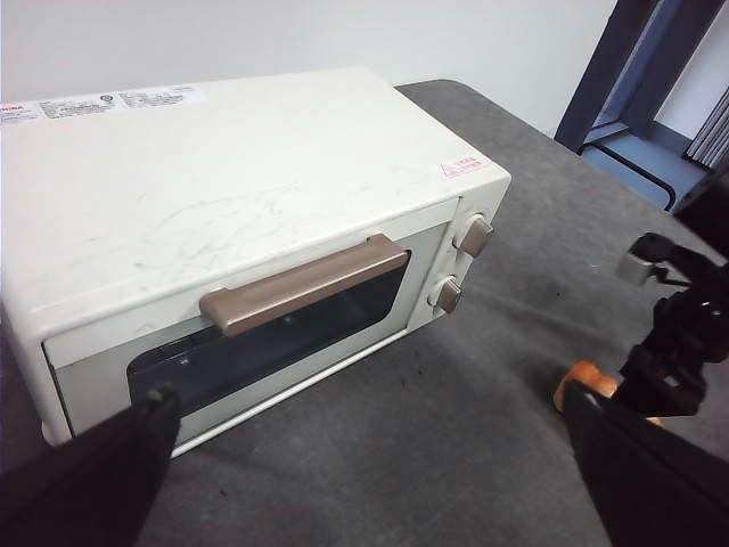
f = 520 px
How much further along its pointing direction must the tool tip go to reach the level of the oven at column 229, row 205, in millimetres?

About 213 millimetres along the axis.

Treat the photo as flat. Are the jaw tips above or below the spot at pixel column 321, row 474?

In the photo, the jaw tips are above the spot at pixel column 321, row 474.

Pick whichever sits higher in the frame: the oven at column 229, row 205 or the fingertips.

In the frame, the oven at column 229, row 205 appears higher than the fingertips.

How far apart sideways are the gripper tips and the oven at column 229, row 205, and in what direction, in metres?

0.091 metres to the left, roughly.

